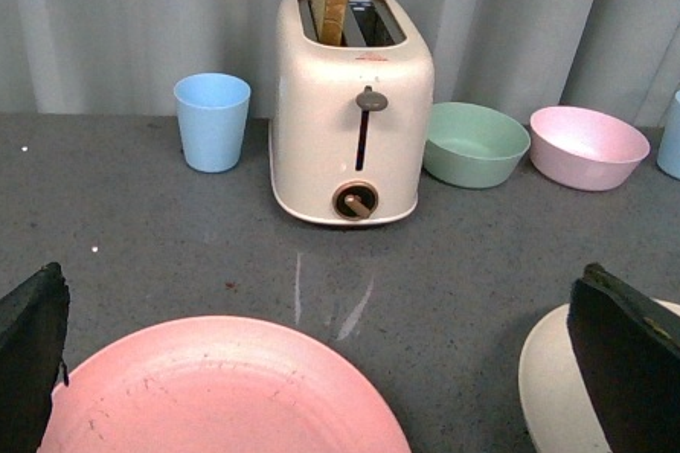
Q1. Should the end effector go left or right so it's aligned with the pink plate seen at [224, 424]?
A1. Left

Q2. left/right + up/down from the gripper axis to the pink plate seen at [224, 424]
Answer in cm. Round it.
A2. Left 3 centimetres / down 26 centimetres

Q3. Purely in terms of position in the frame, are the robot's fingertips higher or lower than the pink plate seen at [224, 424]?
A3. Higher

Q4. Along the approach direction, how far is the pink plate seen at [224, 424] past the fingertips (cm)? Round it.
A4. 17 centimetres

